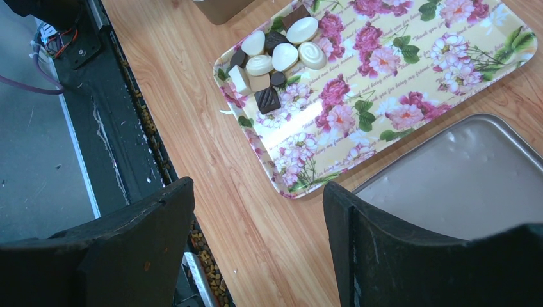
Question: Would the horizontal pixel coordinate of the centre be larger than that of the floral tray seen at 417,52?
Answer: No.

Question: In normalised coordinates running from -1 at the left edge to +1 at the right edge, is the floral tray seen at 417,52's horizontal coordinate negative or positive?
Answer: Positive.

